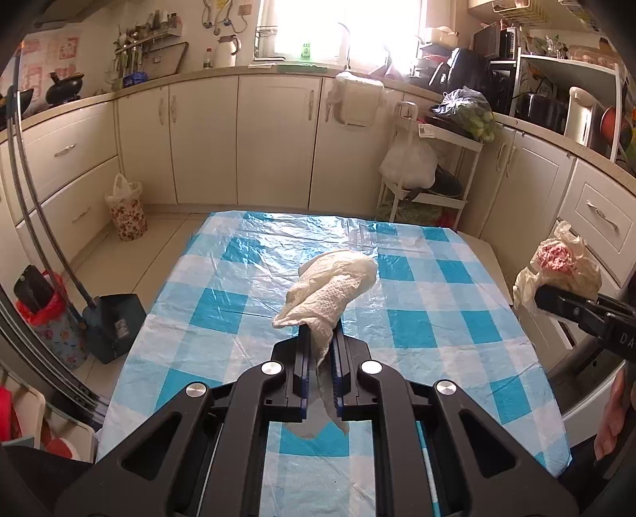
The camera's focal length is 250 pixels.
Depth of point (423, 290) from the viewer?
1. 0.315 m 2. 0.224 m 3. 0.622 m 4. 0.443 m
1
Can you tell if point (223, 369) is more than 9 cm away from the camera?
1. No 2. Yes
2
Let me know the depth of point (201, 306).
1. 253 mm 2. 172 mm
1
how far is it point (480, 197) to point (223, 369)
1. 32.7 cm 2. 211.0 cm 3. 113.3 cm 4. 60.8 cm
3
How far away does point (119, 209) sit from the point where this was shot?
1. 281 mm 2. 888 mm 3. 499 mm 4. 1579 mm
2
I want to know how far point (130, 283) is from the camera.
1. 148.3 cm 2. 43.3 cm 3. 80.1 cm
3
